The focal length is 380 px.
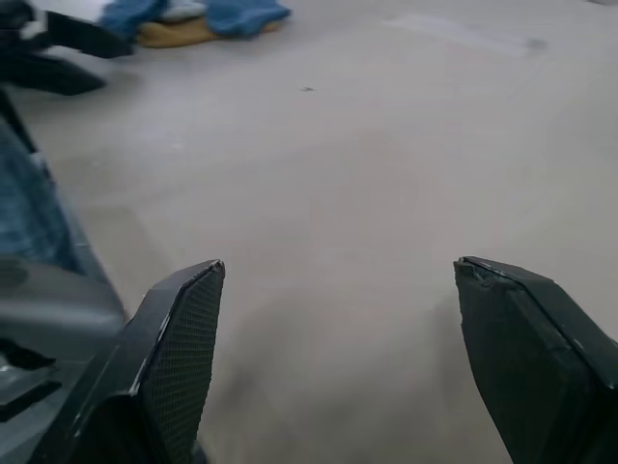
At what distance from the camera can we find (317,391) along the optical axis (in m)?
0.11

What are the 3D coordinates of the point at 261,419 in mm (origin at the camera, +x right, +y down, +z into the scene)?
(-12, 52, 104)

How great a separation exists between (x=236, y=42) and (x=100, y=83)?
134 millimetres

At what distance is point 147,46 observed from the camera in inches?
14.91

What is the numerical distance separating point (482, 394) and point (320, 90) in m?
0.23

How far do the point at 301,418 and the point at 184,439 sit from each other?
4.3 centimetres

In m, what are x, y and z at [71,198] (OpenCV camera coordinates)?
(-0.127, -0.017, 0.203)

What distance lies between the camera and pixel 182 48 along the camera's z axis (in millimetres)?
369

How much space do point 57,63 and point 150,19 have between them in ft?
0.41

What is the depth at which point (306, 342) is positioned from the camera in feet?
0.39

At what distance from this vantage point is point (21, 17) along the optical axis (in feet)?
0.96

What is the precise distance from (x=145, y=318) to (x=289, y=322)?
0.06 metres

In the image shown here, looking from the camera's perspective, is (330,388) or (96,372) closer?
(96,372)

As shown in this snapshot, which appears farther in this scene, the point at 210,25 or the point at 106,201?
the point at 210,25

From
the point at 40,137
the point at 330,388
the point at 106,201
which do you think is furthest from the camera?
the point at 40,137

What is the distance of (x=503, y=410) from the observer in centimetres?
7.2

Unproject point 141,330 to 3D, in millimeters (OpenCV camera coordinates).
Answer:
(-28, 17, 65)

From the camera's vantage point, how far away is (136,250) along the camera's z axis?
0.17 m

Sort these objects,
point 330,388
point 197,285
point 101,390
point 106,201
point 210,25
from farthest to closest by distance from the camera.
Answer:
point 210,25
point 106,201
point 330,388
point 197,285
point 101,390

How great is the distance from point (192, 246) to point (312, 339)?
7.5cm

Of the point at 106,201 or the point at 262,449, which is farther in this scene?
the point at 106,201

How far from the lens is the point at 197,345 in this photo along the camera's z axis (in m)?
0.08

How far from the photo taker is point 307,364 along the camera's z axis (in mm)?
114
